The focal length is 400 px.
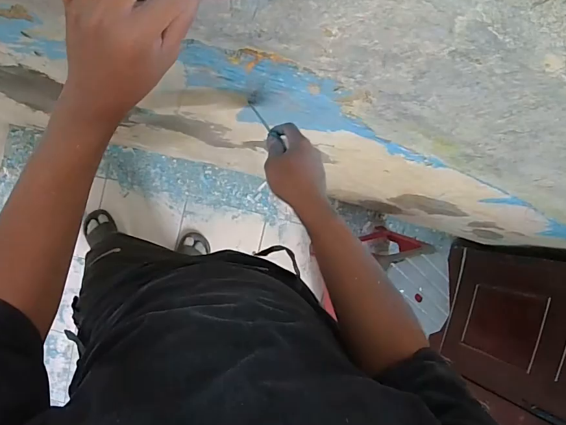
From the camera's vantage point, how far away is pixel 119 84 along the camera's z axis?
0.253m

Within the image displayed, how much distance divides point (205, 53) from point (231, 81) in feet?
0.287

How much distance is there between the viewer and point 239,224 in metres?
1.478

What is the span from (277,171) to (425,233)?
4.698ft

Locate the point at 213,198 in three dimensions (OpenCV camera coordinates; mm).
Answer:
(-256, -53, 1465)

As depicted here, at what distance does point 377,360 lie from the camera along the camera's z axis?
386 millimetres

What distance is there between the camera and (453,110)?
45.7 centimetres

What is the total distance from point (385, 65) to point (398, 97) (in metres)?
0.080

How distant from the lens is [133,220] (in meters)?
1.369

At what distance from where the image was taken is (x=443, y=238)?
1795 millimetres

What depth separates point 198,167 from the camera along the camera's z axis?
1454mm

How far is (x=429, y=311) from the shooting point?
1.206m

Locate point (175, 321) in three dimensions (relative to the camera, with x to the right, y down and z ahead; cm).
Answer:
(-8.8, 9.2, 31.8)

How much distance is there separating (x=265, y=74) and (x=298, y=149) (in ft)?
0.346

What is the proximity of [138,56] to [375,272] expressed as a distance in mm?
331

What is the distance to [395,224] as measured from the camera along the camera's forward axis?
169.3cm

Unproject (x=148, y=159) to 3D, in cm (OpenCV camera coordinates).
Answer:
(-48.3, -19.7, 138.7)
